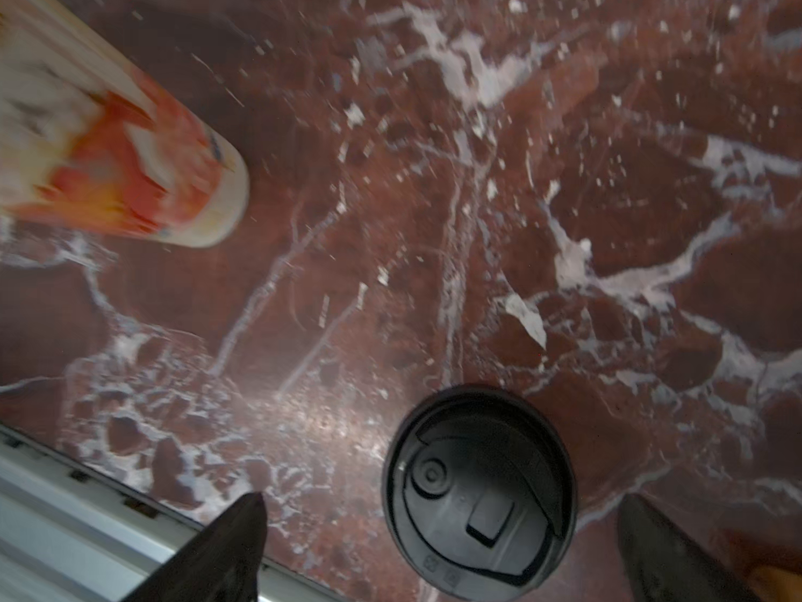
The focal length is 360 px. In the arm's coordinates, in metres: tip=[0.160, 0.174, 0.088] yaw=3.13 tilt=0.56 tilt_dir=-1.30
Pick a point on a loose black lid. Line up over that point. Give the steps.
Loose black lid: at (479, 491)
Where the gripper would land: (464, 438)
Gap right in the picture ≈ 0.006 m
Gap up in the picture ≈ -0.021 m
Picture right, in the arm's axes = (cos(yaw), sin(yaw)) = (cos(3.13), sin(3.13)) = (-1.000, 0.012)
Picture up, in the arm's axes = (-sin(yaw), cos(yaw)) = (-0.012, -1.000)
Move = gap right * picture right + gap up * picture up = 0.006 * (-1.000, 0.012) + (-0.021) * (-0.012, -1.000) = (-0.006, 0.021) m
Goal = tip + move = (0.160, 0.174) + (-0.006, 0.021) = (0.154, 0.195) m
Distance to move = sqrt((-0.006)^2 + 0.021^2) = 0.022 m
Already lined up (within 0.02 m)? 0.022 >= 0.02, so no
